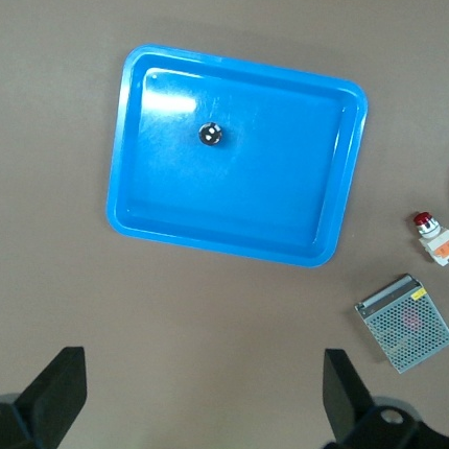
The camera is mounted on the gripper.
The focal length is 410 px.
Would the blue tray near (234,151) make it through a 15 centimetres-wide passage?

No

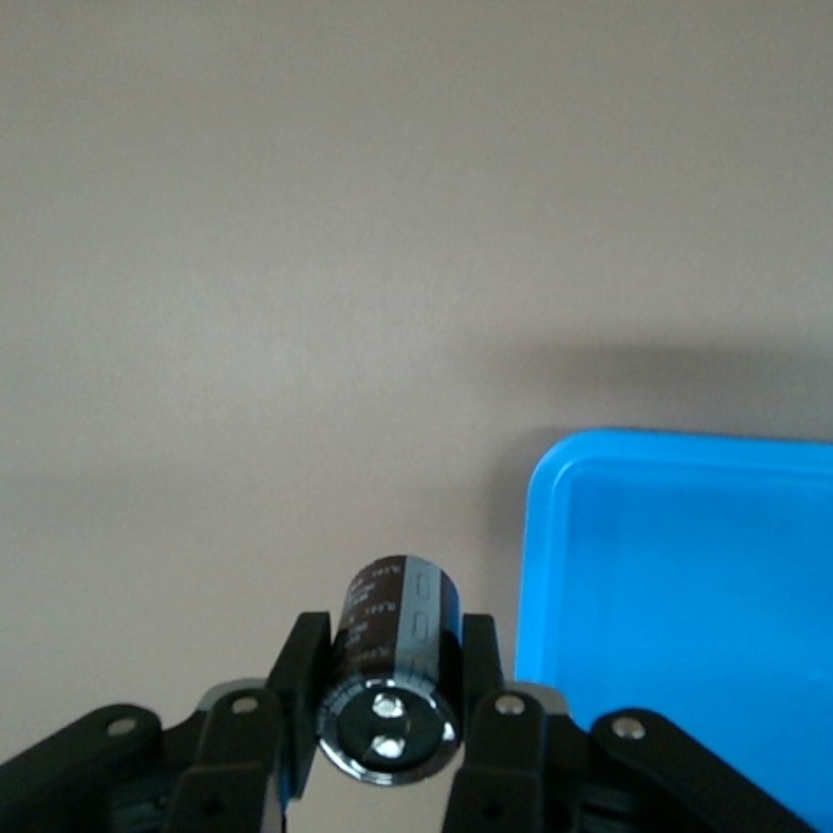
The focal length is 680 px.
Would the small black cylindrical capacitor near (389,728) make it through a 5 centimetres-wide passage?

Yes

